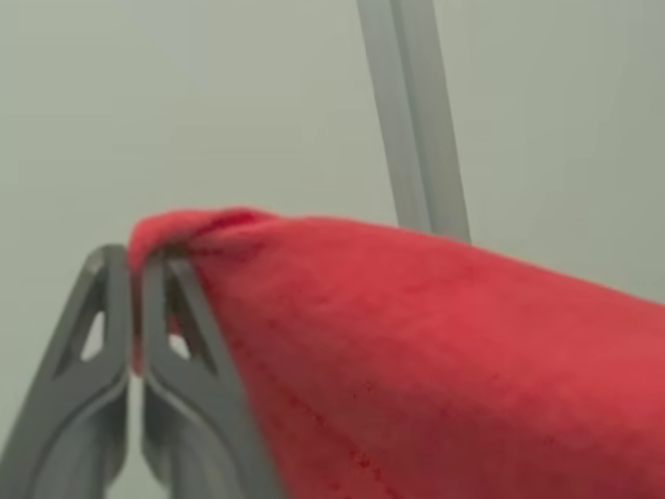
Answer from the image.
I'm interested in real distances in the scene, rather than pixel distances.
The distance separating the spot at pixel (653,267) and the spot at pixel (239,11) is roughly 47.2 cm.
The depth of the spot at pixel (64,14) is 58.6 cm.
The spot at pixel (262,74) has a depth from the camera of 65.0 cm.
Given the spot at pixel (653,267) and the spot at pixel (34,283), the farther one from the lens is the spot at pixel (653,267).
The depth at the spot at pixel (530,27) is 72.7 cm.
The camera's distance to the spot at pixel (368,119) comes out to 68.7 cm.
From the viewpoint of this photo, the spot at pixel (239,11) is 63.3 cm away.
